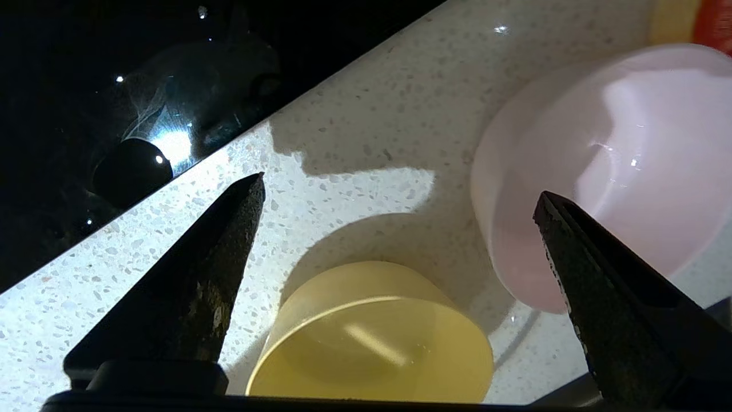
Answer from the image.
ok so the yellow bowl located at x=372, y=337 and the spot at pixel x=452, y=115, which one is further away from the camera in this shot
the yellow bowl located at x=372, y=337

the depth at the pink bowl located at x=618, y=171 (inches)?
7.4 in

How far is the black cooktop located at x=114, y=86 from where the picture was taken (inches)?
5.4 in

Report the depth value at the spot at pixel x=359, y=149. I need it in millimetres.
170 mm

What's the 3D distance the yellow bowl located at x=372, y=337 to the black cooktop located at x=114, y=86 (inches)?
6.9 in

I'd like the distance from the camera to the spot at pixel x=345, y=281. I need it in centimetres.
17.3 cm

